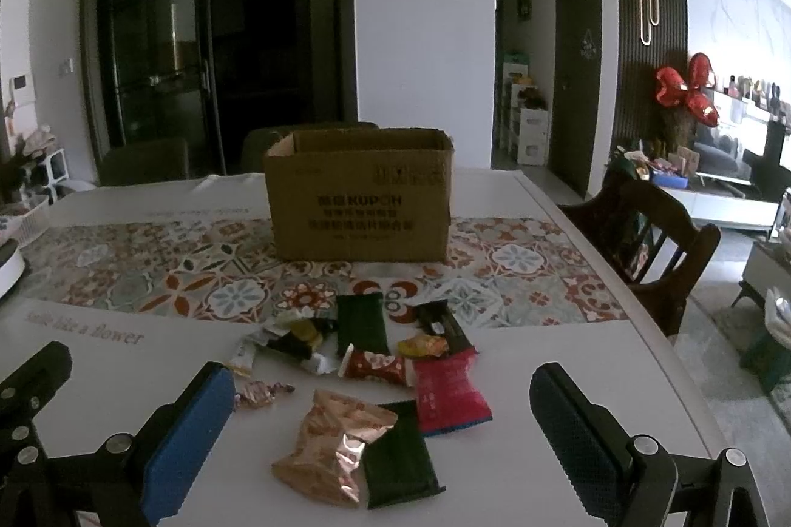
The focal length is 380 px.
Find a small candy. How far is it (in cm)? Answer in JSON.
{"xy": [422, 345], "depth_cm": 32.7}
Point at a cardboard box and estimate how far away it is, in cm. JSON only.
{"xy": [351, 194], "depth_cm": 44.2}
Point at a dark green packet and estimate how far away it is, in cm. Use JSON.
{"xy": [362, 328], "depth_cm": 36.2}
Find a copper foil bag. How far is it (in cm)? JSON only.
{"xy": [341, 424], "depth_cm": 23.2}
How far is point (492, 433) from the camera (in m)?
0.258
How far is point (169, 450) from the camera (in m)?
0.065
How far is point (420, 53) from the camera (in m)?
1.392
